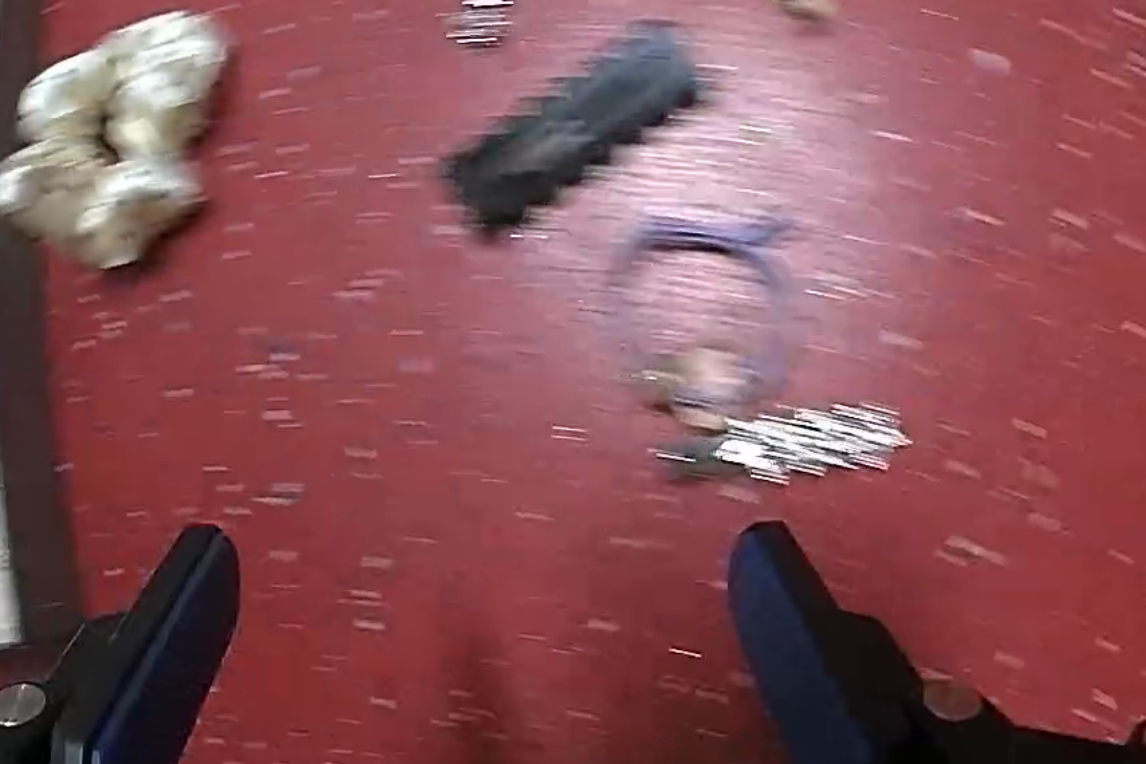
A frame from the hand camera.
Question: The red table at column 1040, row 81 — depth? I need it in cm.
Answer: 18.9 cm

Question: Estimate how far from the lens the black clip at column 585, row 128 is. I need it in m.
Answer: 0.223 m

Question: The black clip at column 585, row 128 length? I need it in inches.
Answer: 3.2 in

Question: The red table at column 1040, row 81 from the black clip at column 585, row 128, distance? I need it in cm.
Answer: 13.7 cm

